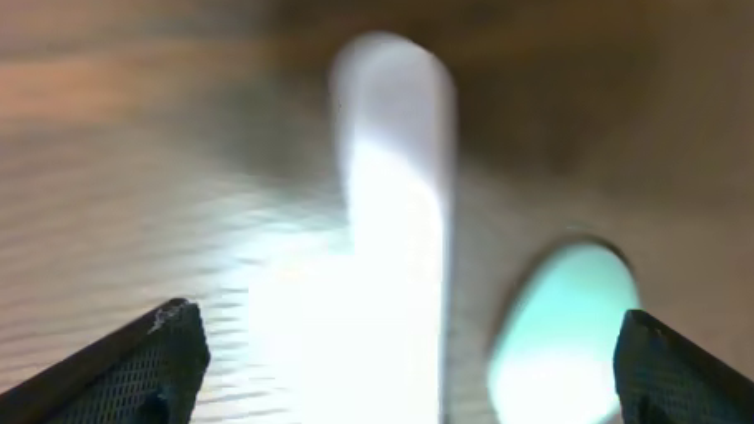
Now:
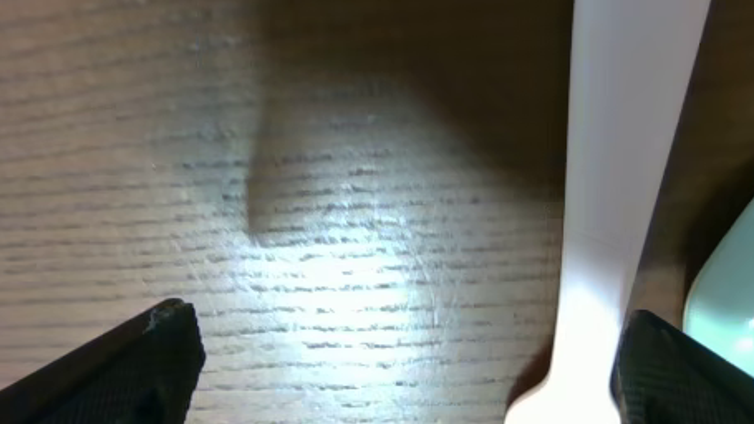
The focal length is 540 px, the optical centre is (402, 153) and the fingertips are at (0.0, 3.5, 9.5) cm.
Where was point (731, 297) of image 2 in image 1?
[524, 380]
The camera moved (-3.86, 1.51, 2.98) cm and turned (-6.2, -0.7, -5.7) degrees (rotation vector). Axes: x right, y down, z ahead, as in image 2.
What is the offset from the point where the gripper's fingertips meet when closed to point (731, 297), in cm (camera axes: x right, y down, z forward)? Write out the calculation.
Same point in image 1: (524, 380)
Lens distortion: small
Without the rotation = (524, 380) rotated by (6.2, 0.7, 5.7) degrees = (507, 325)
Shift in x = 507 − 731 = -224 px
Pixels from centre = 507 − 402 = 105 px
Depth = (focal length × move right − pixels from centre × move ahead) / shift = (540 × (-3.86) − 105 × 2.98) / (-224) = (-2084.4 − 312.9) / (-224) = -2397.3 / (-224) = 10.7 cm
Right of the camera = (x − centre x) × depth / focal length = (731 − 402) × 10.7 / 540 = 6.5 cm
Down from the camera = (y − centre y) × depth / focal length = (297 − 153) × 10.7 / 540 = 2.9 cm
From the fingertips = (right, down, depth) − fingertips = (6.5, 2.9, 10.7) − (0.0, 3.5, 9.5) = (6.5, -0.6, 1.2) cm
If I closed now, would that point be between the fingertips? no
